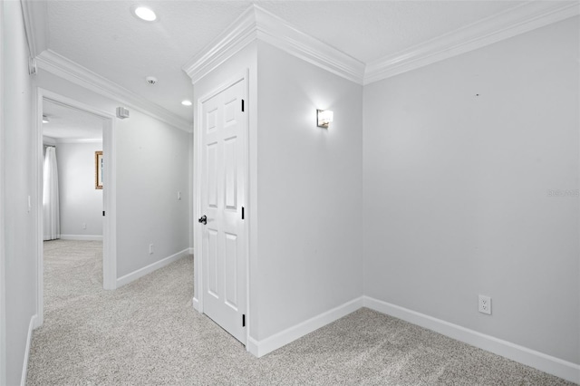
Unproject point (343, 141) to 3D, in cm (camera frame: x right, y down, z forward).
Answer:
(51, -49, 280)

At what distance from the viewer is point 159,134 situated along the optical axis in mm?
4473

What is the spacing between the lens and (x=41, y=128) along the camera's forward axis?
267 cm

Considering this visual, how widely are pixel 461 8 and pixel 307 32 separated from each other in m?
1.08

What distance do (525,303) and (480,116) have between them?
1378 millimetres

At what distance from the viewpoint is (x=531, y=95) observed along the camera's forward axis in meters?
2.01

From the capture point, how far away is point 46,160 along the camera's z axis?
6.94m

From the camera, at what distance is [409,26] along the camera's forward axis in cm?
222

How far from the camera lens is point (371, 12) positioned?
2.04 m

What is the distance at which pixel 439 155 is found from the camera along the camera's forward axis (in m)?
2.47

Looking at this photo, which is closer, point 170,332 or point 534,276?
point 534,276

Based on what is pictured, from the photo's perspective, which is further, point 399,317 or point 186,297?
point 186,297

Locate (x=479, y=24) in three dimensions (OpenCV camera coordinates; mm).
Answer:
(1407, -1246, 2172)

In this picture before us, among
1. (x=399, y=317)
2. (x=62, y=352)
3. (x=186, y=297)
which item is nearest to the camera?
(x=62, y=352)

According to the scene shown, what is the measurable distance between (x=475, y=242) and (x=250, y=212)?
175 cm

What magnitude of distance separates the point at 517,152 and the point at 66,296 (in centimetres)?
450

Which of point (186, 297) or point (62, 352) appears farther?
point (186, 297)

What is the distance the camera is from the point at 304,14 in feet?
6.73

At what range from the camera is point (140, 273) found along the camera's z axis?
3961 mm

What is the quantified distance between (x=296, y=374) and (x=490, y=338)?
148 cm

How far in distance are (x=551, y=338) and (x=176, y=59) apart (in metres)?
3.65

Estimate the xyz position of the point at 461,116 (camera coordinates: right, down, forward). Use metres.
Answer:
(1.37, -0.61, 2.34)

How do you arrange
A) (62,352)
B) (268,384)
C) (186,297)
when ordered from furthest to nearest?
(186,297)
(62,352)
(268,384)
